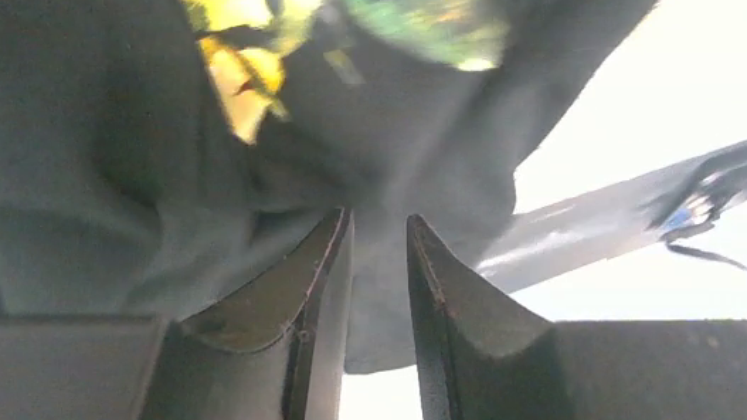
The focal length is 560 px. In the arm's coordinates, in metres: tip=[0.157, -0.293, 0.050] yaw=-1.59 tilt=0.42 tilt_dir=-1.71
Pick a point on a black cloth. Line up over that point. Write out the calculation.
Black cloth: pixel (99, 190)
Going straight down, the gripper lands at: (339, 153)
Error right in the picture ≈ -0.060 m
Error up in the picture ≈ 0.027 m, after correcting for the viewing angle (in raw pixels, the point is below the landing spot)
Picture right, in the arm's axes = (cos(yaw), sin(yaw)) = (cos(-1.59), sin(-1.59)) = (-0.019, -1.000)
Picture up, in the arm's axes = (-sin(yaw), cos(yaw)) = (1.000, -0.019)
Move = error right × picture right + error up × picture up = -0.060 × (-0.019, -1.000) + 0.027 × (1.000, -0.019) = (0.028, 0.059) m
Goal = tip + move = (0.157, -0.293) + (0.028, 0.059) = (0.185, -0.234) m
Length of the move = √(0.028² + 0.059²) = 0.065 m
Lined up to begin with (within 0.02 m)? 0.065 ≥ 0.02, so no
